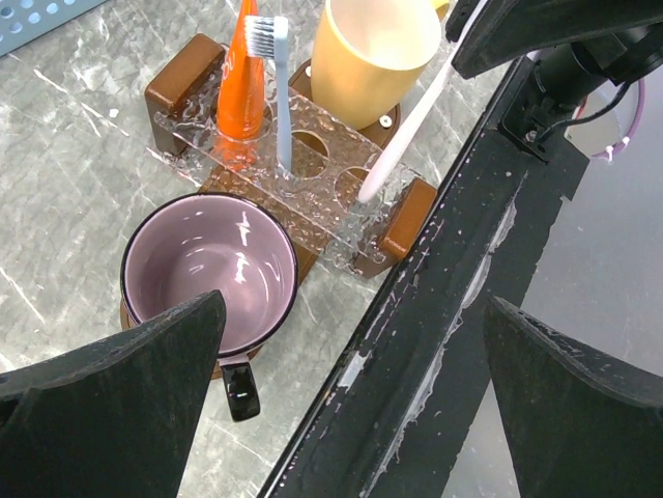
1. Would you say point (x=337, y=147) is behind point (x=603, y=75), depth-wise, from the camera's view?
no
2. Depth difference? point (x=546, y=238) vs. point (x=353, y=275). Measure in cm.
About 6.8cm.
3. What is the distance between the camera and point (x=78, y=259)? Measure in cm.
Maybe 33.1cm.
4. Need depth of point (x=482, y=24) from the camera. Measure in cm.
16.0cm.
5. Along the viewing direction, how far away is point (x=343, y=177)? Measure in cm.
Roughly 30.6cm.
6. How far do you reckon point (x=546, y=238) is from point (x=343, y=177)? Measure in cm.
Best guess: 25.0cm.
